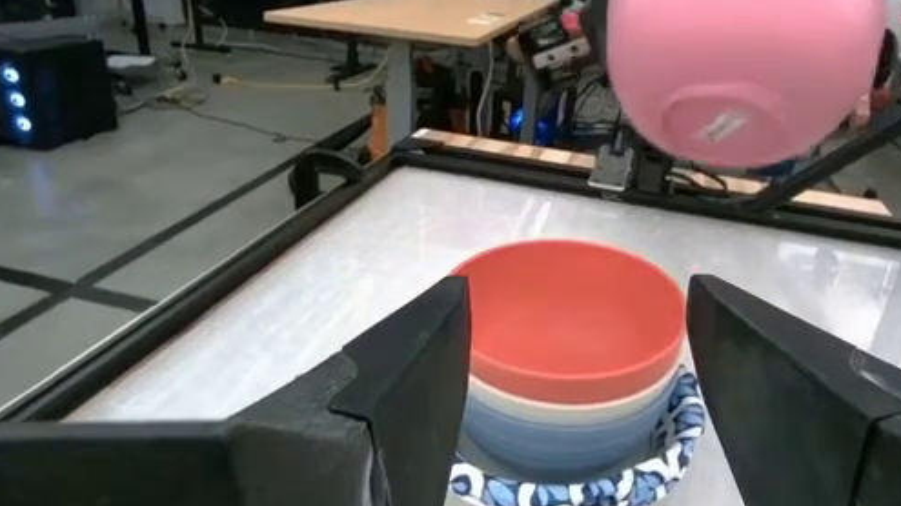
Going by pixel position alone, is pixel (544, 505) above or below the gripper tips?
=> below
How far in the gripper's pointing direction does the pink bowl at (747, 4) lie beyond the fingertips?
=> 19.2cm
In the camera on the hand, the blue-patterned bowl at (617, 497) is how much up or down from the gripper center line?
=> down: 19.2cm
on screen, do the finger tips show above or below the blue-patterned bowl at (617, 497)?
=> above
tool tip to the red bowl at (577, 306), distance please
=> 30.8cm
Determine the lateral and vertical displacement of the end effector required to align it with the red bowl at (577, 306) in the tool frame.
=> right: 2.6cm, down: 15.4cm
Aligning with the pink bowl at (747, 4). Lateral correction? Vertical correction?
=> right: 9.3cm, up: 4.8cm
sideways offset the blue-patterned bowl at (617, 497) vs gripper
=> right: 3.7cm
